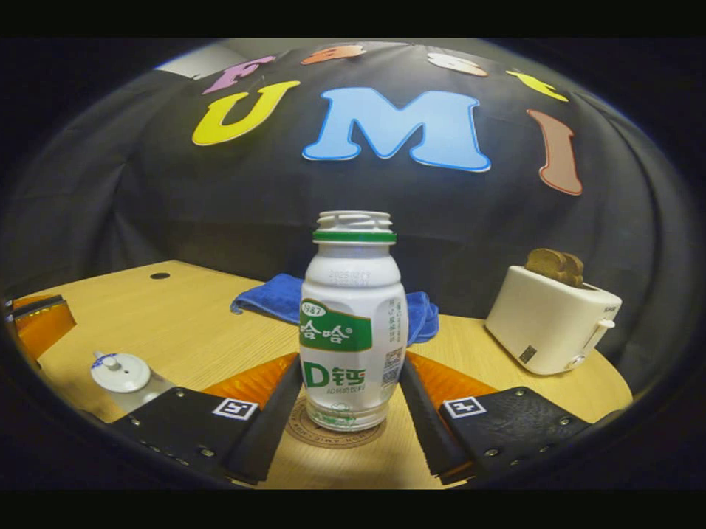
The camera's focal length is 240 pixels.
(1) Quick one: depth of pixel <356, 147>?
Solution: Approx. 415 mm
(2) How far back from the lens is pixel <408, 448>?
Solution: Approx. 122 mm
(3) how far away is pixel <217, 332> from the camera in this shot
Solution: Approx. 266 mm
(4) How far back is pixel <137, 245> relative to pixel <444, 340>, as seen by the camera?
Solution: Approx. 278 mm
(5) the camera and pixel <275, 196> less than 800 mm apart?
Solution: Yes
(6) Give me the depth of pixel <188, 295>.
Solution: Approx. 368 mm
